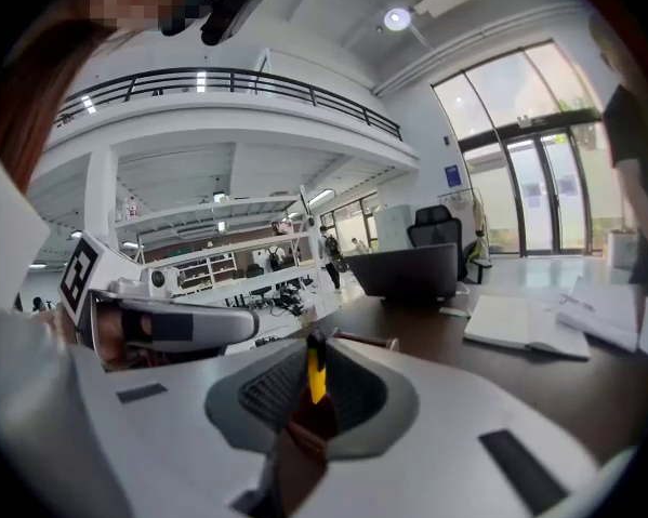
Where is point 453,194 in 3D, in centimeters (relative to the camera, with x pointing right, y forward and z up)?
(273.8, 278.1, 134.6)

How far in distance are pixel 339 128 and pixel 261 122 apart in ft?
3.663

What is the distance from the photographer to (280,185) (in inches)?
137.82

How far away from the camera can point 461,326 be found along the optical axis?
31.9cm

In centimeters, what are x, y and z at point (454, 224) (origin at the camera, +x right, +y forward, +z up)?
(119.8, 125.0, 31.0)

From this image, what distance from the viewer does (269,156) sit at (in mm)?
2268

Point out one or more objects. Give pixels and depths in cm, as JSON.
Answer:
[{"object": "closed laptop", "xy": [410, 269], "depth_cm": 40.2}]

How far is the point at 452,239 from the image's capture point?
4.183 feet

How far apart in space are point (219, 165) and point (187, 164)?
1.597 ft

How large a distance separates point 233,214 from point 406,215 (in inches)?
145.08

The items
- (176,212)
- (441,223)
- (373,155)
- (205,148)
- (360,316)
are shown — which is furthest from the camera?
(373,155)

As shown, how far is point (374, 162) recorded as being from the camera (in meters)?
3.395

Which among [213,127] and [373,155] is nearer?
[213,127]

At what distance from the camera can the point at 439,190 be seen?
3080mm

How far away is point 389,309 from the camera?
0.511 metres

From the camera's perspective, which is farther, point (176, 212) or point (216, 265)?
point (216, 265)

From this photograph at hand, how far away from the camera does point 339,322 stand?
50.3 centimetres

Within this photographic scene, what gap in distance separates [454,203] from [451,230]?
2.398 m
